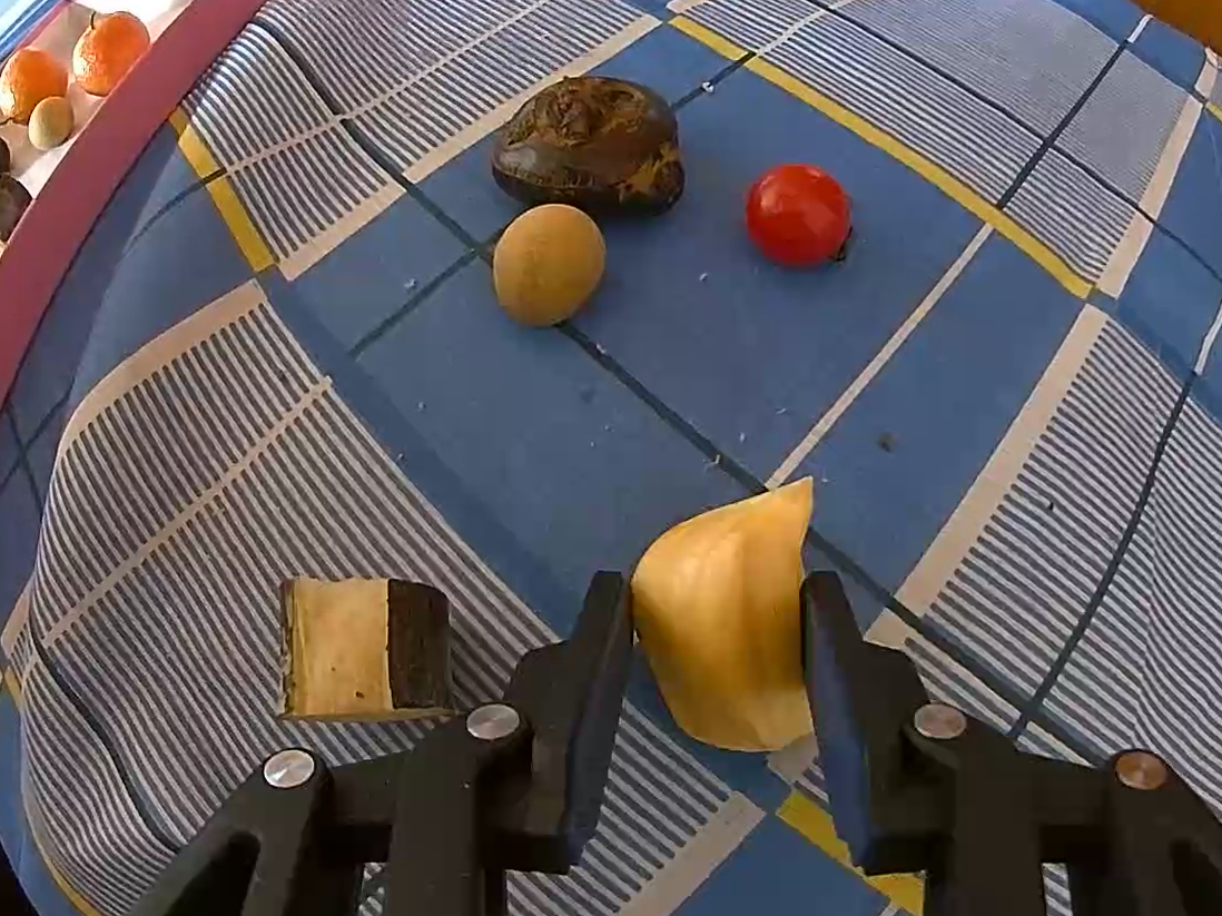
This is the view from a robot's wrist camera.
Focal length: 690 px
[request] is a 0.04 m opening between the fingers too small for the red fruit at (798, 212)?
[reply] no
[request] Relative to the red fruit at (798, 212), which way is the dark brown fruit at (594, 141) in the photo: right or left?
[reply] left
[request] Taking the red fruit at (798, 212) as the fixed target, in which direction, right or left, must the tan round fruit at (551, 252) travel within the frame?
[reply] right
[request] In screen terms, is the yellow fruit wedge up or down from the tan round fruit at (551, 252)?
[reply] down
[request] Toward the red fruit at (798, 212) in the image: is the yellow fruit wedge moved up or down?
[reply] up
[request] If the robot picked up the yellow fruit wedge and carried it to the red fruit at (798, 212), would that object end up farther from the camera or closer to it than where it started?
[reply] farther
